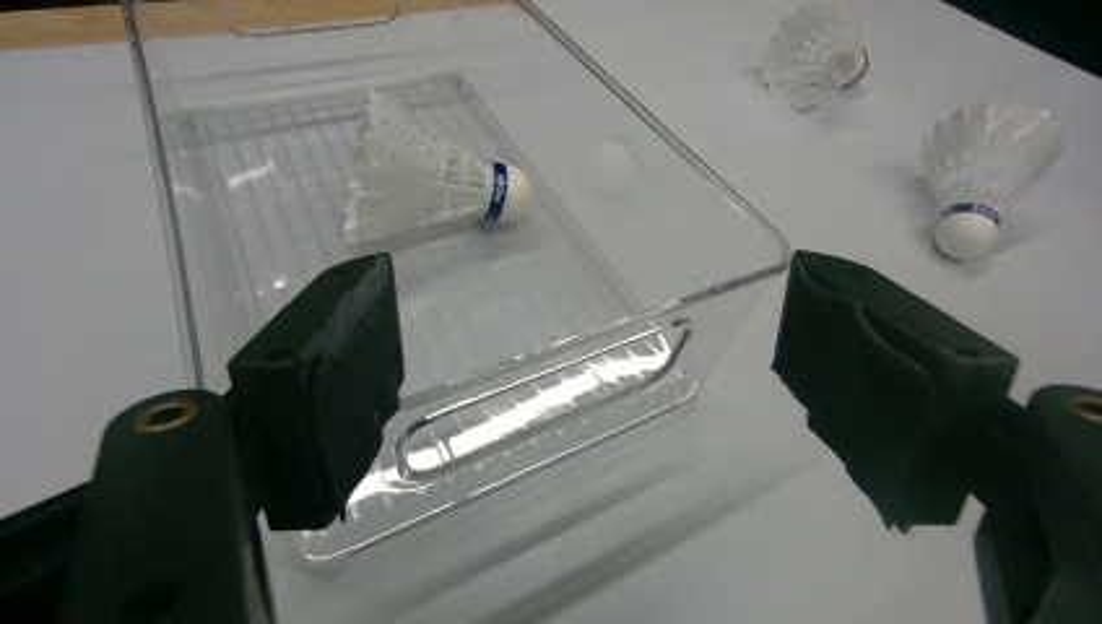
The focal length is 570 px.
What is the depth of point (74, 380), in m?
0.189
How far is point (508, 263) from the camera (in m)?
0.252
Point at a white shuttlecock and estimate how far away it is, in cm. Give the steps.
Position in the image: (994, 149)
Opposite edges: (935, 224), (1022, 104)
Size in pixels = sqrt((1022 - 935)^2 + (224 - 104)^2) = 148 px
Real size ≈ 7.5 cm
Distance = focal length * real size / size in pixels = 570 * 7.5 / 148 = 28.9 cm
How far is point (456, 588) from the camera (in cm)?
16.7
